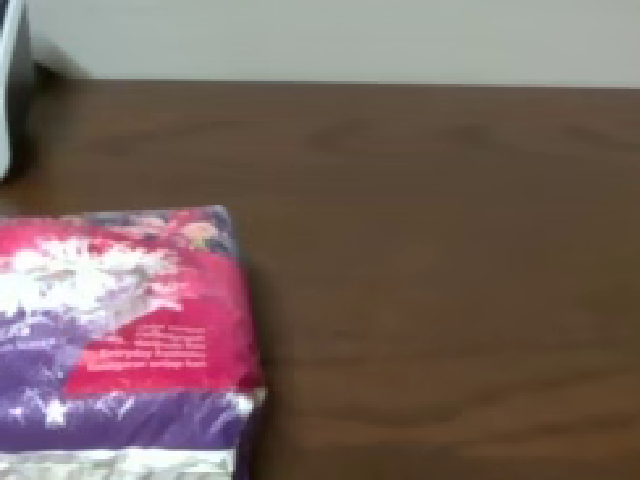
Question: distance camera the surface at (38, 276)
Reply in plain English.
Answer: From the viewpoint of this photo, the surface at (38, 276) is 30.0 cm away.

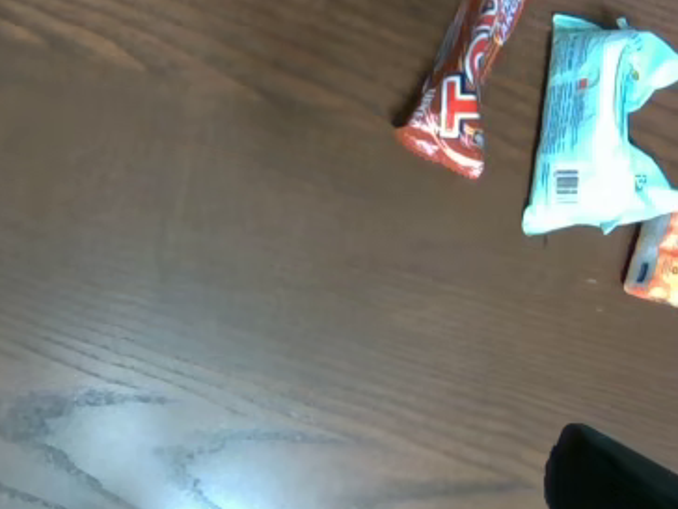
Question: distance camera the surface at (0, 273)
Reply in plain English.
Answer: From the viewpoint of this photo, the surface at (0, 273) is 33.2 cm away.

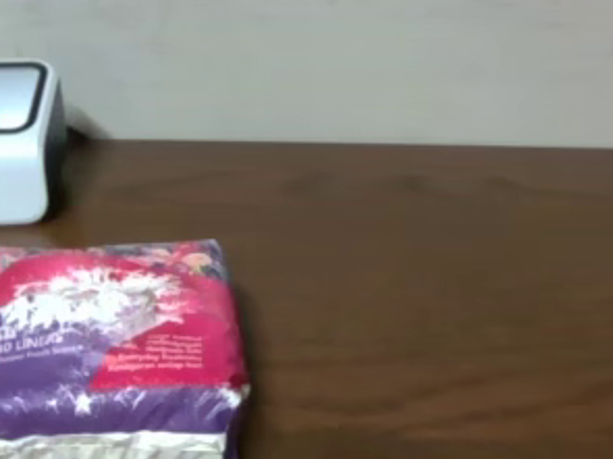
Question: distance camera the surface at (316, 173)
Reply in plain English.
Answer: From the viewpoint of this photo, the surface at (316, 173) is 55.8 cm away.

